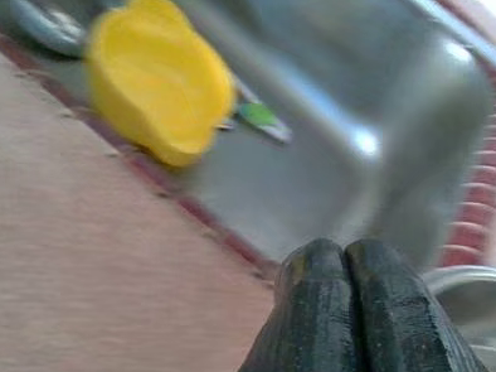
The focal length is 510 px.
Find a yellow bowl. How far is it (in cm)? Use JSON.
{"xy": [160, 85], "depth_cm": 35.2}
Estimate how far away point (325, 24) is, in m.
0.436
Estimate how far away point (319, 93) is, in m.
0.470
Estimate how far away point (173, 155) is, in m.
0.336
